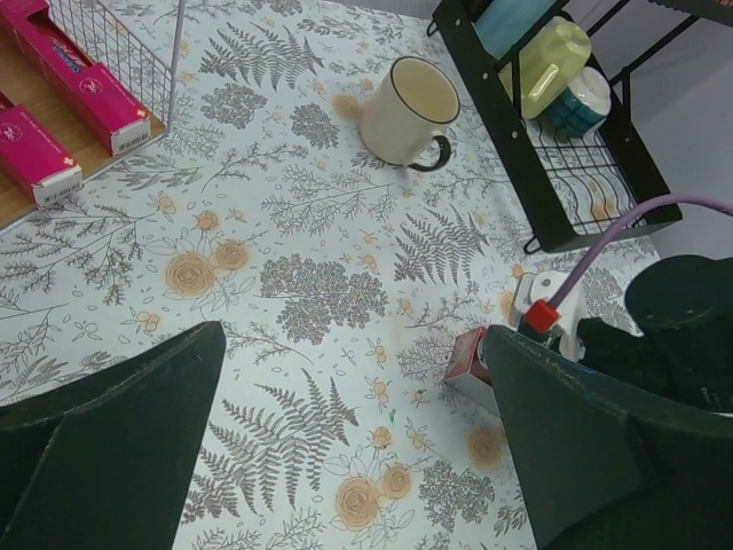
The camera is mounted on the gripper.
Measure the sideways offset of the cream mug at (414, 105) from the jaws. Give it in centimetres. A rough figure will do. 6 cm right or so.
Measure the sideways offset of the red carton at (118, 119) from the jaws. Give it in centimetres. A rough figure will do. 19 cm left or so.
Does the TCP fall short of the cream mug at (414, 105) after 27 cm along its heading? yep
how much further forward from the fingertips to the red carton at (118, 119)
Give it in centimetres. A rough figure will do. 24 cm in the pointing direction.
